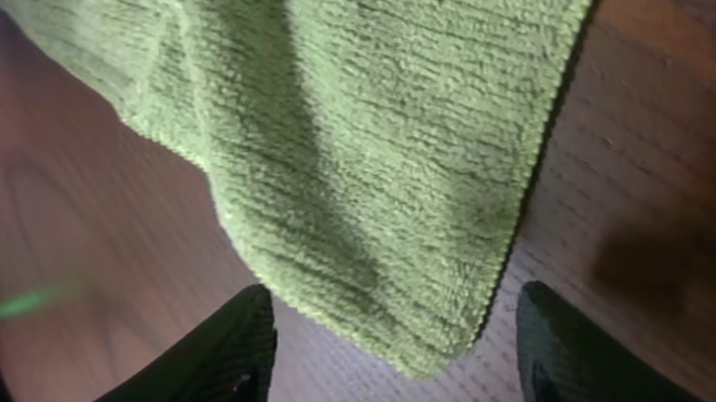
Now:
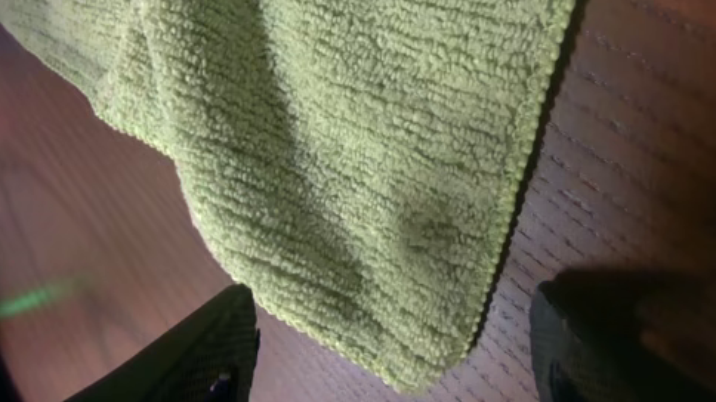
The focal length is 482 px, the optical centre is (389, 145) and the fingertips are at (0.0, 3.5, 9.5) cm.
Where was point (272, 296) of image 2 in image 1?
[296, 290]
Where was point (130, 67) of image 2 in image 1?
[161, 77]
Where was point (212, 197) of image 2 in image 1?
[243, 198]
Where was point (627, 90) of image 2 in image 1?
[618, 113]
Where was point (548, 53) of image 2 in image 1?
[551, 80]
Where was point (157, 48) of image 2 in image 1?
[197, 62]
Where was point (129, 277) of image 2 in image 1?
[140, 277]
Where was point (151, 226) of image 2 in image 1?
[168, 229]
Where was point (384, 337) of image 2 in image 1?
[398, 329]
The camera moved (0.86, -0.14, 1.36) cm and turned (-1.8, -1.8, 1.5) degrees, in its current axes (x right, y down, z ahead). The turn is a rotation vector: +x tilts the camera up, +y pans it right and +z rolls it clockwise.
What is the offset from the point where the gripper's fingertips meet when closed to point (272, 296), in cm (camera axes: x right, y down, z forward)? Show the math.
Match in image 1: (296, 290)
Lens distortion: small
Corrected for the turn = (296, 290) rotated by (1.8, 1.8, -1.5) degrees = (316, 275)
Disparity in x = 316 - 272 = 44 px
Pixels from centre = 316 - 389 = -73 px
Depth = (focal length × move right - pixels from centre × move ahead) / disparity = (482 × 0.86 - (-73) × 1.36) / 44 = (414.52 - (-99.28)) / 44 = 513.8 / 44 = 11.7 cm
Right of the camera = (x - centre x) × depth / focal length = (272 - 389) × 11.7 / 482 = -2.8 cm
Down from the camera = (y - centre y) × depth / focal length = (296 - 145) × 11.7 / 482 = 3.7 cm
Offset = (right, down, depth) - fingertips = (-2.8, 3.7, 11.7) - (0.0, 3.5, 9.5) = (-2.8, 0.2, 2.2) cm
Between the fingers? no
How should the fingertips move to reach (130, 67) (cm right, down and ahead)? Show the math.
Match in image 1: (161, 77)
Lens distortion: small
Corrected for the turn = (161, 77) rotated by (1.8, 1.8, -1.5) degrees = (176, 68)
Disparity in x = 176 - 130 = 46 px
Pixels from centre = 176 - 389 = -213 px
Depth = (focal length × move right - pixels from centre × move ahead) / disparity = (482 × 0.86 - (-213) × 1.36) / 46 = (414.52 - (-289.68)) / 46 = 704.2 / 46 = 15.3 cm
Right of the camera = (x - centre x) × depth / focal length = (130 - 389) × 15.3 / 482 = -8.2 cm
Down from the camera = (y - centre y) × depth / focal length = (67 - 145) × 15.3 / 482 = -2.5 cm
Offset = (right, down, depth) - fingertips = (-8.2, -2.5, 15.3) - (0.0, 3.5, 9.5) = (-8.2, -6.0, 5.8) cm
Between the fingers? no
